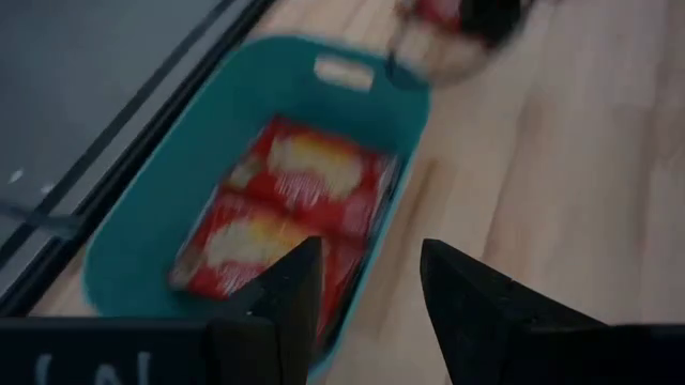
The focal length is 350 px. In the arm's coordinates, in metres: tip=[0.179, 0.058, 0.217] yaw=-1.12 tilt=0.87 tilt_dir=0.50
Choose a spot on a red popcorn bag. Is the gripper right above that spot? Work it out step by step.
Red popcorn bag: at (305, 170)
Going straight down, the gripper lands at: (371, 345)
Gap right in the image ≈ -0.061 m
Gap up in the image ≈ 0.157 m
Image right, in the arm's axes = (cos(yaw), sin(yaw)) = (cos(-1.12), sin(-1.12)) = (0.436, -0.900)
Image up, in the arm's axes = (-sin(yaw), cos(yaw)) = (0.900, 0.436)
Move = gap right × image right + gap up × image up = -0.061 × (0.436, -0.900) + 0.157 × (0.900, 0.436) = (0.115, 0.123) m
New position = tip + move = (0.179, 0.058) + (0.115, 0.123) = (0.294, 0.181) m
Distance to move = √(0.115² + 0.123²) = 0.168 m
Lined up (within 0.02 m)? 0.168 ≥ 0.02, so no
